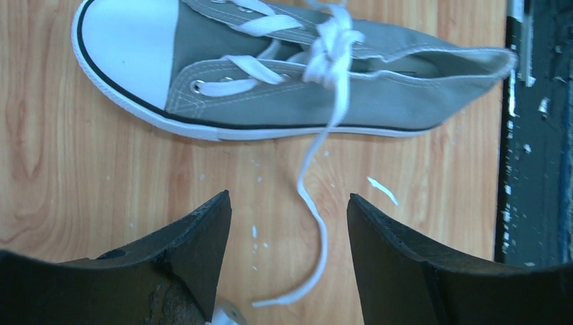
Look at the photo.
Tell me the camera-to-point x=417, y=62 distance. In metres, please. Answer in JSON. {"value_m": 0.185}
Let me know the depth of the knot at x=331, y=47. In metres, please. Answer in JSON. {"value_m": 0.150}
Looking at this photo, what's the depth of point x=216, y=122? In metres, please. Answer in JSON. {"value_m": 0.182}
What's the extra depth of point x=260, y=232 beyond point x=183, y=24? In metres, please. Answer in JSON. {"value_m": 0.055}
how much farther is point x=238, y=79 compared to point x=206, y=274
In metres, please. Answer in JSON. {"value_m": 0.058}
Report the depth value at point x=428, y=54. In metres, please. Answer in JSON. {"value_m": 0.181}
